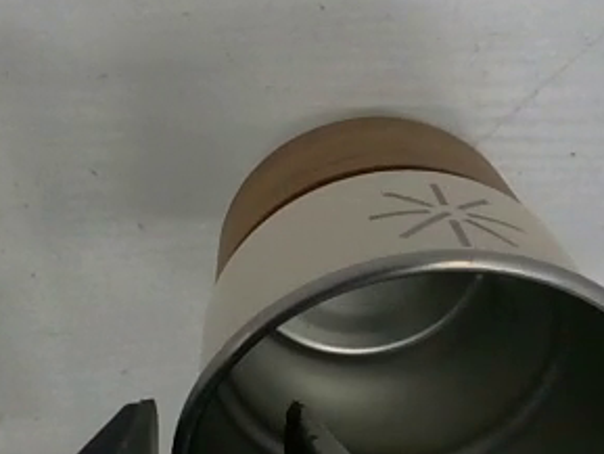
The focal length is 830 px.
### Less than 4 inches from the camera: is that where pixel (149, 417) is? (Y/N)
N

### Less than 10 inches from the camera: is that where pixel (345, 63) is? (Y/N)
Y

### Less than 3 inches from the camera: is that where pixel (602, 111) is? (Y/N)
N

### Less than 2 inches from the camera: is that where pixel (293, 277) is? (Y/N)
N

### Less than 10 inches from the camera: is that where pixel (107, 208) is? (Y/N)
Y

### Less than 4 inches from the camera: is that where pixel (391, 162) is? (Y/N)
N

